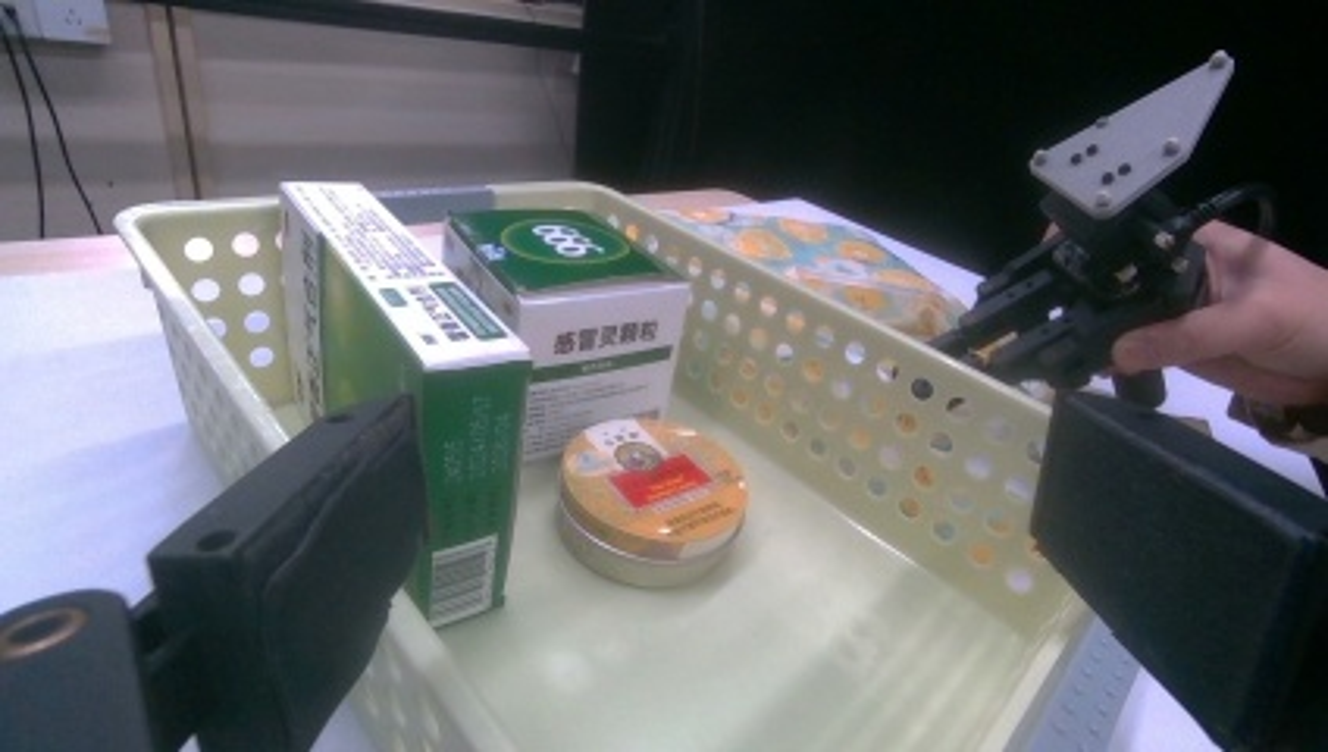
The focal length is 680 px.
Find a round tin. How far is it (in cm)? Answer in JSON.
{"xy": [653, 509], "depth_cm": 23.7}
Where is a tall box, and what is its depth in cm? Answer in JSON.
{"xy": [393, 333], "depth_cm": 17.3}
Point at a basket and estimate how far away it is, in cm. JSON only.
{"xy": [881, 628], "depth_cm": 24.1}
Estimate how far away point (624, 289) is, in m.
0.26
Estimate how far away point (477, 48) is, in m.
1.56
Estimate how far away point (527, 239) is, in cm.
28.1
